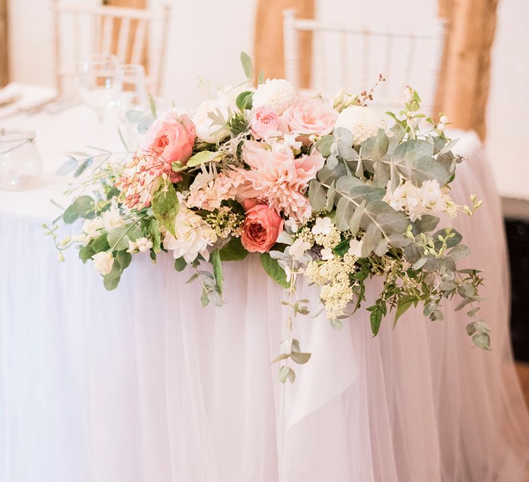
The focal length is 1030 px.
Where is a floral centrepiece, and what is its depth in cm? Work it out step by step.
Location: (289, 202)
Edge pixels: (62, 171), (472, 212)
Apparent span = sqrt((472 - 62)^2 + (212 - 171)^2) = 412 px
Physical span: about 54.9 cm
Depth = focal length * physical span / apparent span = 1030 * 54.9 / 412 = 137.2 cm
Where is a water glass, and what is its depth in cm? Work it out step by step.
Location: (98, 82)
Edge pixels: (97, 55), (100, 123)
Apparent span = sqrt((100 - 97)^2 + (123 - 55)^2) = 68 px
Physical span: about 12.4 cm
Depth = focal length * physical span / apparent span = 1030 * 12.4 / 68 = 187.8 cm
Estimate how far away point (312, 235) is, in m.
1.349
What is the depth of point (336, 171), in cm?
135.6
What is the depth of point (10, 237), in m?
1.558
